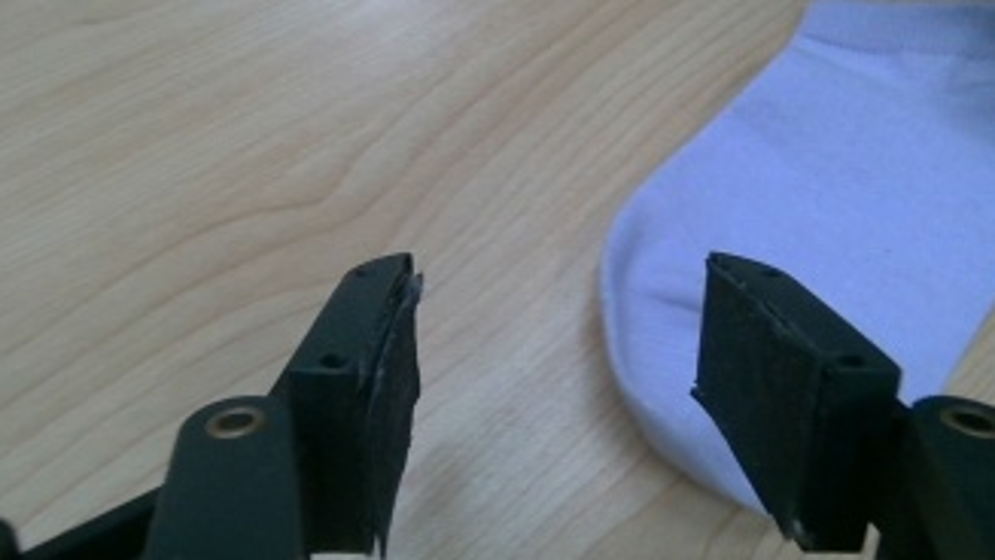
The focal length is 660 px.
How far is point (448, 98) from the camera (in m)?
0.193
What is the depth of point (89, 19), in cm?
21.0
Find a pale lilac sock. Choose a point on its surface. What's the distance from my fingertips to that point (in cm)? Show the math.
Where the fingertips would meet: at (546, 312), depth ≈ 11.4 cm
Pale lilac sock: at (880, 175), depth ≈ 17.8 cm
Forward = object depth - fingertip depth = 17.8 - 11.4 = 6.4 cm
Right of the fingertips ≈ 9.6 cm
Down from the fingertips ≈ -3.3 cm
Straight-line distance = sqrt(forward^2 + right^2 + down^2) = sqrt(6.4^2 + 9.6^2 + (-3.3)^2) = 12.0 cm
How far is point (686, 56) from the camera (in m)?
0.202
